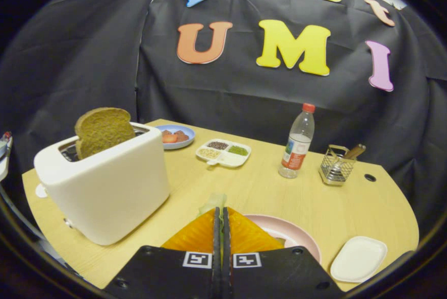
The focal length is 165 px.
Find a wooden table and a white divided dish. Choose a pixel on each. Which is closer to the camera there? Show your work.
Wooden table: at (264, 195), depth ~ 35.8 cm
White divided dish: at (224, 152), depth ~ 52.9 cm
Depths: 35.8 < 52.9
Answer: wooden table
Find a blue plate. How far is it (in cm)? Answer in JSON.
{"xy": [178, 145], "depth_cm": 53.0}
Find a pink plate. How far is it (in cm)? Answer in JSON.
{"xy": [292, 230], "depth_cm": 22.3}
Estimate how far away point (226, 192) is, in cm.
35.5
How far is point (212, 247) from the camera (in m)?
0.076
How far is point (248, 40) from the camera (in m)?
0.698
